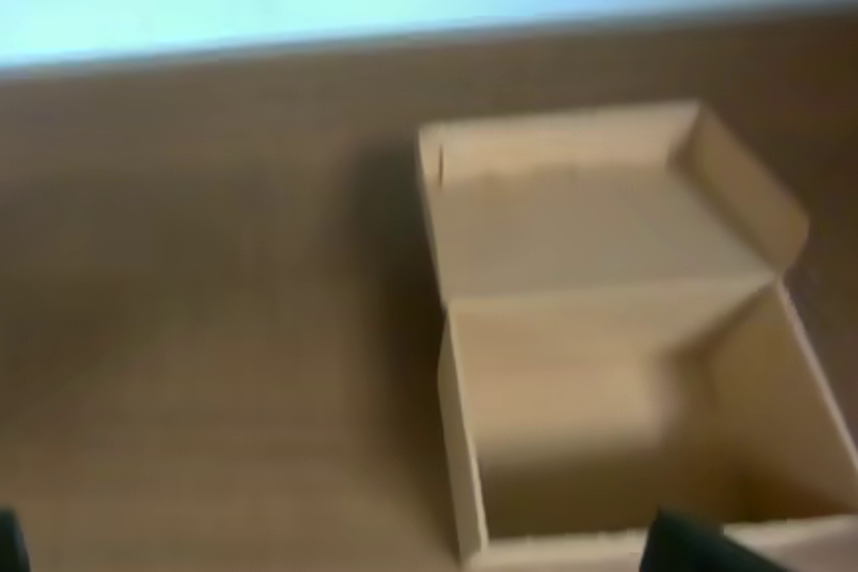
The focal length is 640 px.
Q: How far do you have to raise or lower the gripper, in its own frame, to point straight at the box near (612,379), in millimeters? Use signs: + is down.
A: 163
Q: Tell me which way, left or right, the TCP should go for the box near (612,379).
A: right
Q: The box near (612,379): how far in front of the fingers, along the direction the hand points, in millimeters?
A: 317
